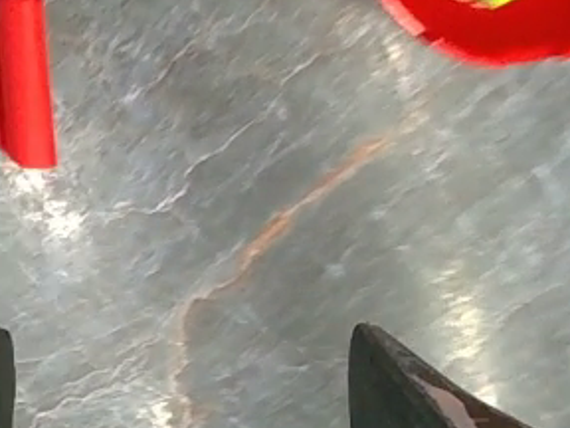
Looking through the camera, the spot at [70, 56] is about 204 mm away.
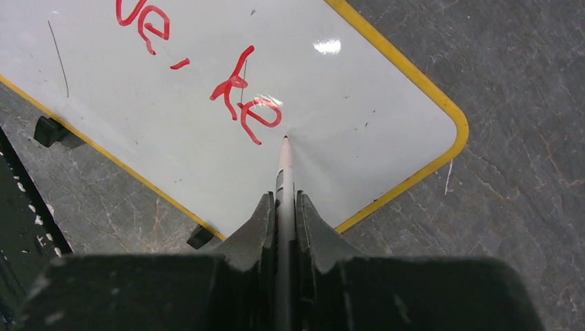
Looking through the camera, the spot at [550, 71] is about 365 mm away.
